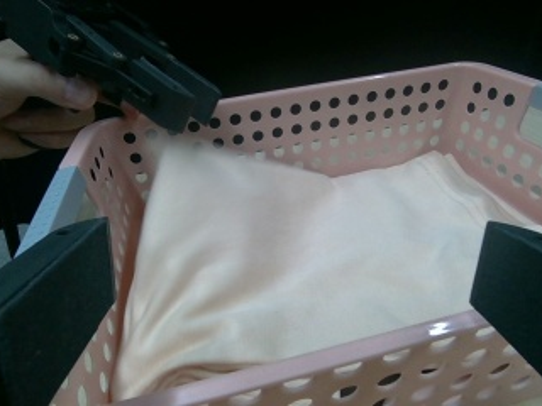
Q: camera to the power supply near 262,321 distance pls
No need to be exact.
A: I don't see any power supply in this image.
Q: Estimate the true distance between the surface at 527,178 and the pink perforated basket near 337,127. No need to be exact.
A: 5 inches
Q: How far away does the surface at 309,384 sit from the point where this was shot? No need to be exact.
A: 4 inches
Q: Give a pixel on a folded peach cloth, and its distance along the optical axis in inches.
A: 304,246, 10 inches
